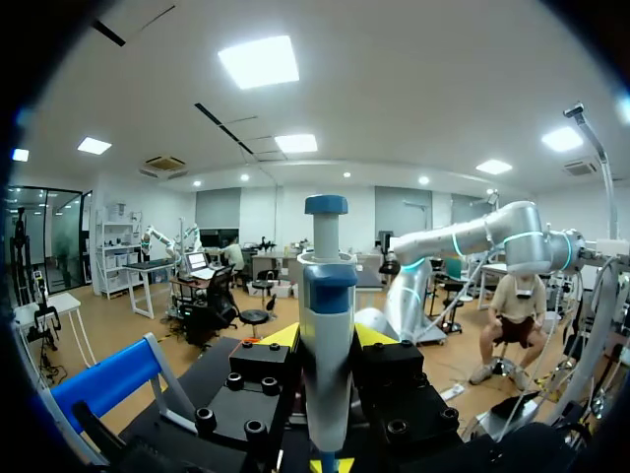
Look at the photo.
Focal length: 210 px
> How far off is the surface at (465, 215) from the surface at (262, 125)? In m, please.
5.70 m
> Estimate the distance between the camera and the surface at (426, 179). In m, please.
4.30 m
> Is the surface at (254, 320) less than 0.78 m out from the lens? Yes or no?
no
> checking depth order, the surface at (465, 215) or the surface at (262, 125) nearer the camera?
the surface at (262, 125)
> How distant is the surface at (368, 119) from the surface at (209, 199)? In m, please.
4.86 m
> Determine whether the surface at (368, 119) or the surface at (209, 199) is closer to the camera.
the surface at (368, 119)
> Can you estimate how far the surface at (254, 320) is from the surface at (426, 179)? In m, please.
4.52 m
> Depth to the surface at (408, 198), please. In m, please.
5.23 m
